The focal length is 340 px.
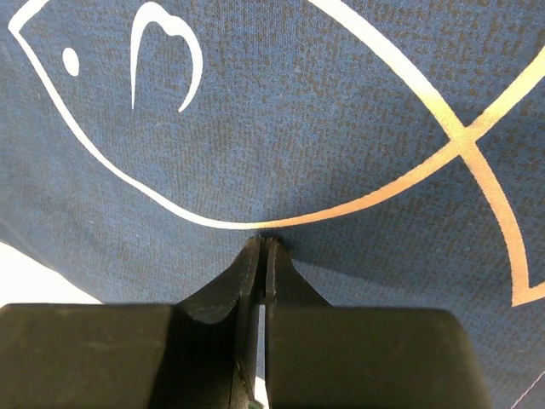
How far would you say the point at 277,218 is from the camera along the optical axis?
13.2 cm

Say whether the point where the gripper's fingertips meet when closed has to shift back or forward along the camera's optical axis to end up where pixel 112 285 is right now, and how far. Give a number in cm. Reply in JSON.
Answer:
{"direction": "forward", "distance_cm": 7.5}

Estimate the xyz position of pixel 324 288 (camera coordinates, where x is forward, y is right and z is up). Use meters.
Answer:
(0.143, 0.019, -0.037)

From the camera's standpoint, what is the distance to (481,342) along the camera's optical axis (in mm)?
123

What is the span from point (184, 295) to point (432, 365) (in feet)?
0.60

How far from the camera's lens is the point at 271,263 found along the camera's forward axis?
4.32 inches

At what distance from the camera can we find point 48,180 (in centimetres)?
19.4

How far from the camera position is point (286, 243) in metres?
0.14

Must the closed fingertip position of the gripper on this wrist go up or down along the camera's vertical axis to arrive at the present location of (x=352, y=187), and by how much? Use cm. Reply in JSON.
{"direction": "up", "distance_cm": 2.4}

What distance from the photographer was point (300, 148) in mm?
112

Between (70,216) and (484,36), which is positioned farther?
(70,216)

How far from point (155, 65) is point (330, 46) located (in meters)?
0.07

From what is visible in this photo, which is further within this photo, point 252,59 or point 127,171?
point 127,171

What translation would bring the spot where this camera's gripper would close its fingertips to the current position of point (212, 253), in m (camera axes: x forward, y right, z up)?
(0.012, -0.027, -0.006)

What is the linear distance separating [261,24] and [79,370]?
3.81 inches

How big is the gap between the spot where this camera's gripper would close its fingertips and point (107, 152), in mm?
88

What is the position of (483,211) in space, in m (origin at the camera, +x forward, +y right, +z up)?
(0.099, 0.061, -0.003)

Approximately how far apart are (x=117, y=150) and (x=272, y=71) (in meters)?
0.09

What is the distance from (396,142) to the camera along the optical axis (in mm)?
99

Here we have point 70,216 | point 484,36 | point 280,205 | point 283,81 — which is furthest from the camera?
point 70,216

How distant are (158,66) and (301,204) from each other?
0.07 metres

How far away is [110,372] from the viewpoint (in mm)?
30

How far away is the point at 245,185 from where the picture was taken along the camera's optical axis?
130 millimetres

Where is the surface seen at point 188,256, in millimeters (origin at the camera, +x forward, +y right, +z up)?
(172, -47, -28)

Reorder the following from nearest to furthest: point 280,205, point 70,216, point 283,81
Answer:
1. point 283,81
2. point 280,205
3. point 70,216

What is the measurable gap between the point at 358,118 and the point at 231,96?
0.04 meters

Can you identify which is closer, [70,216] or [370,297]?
[370,297]
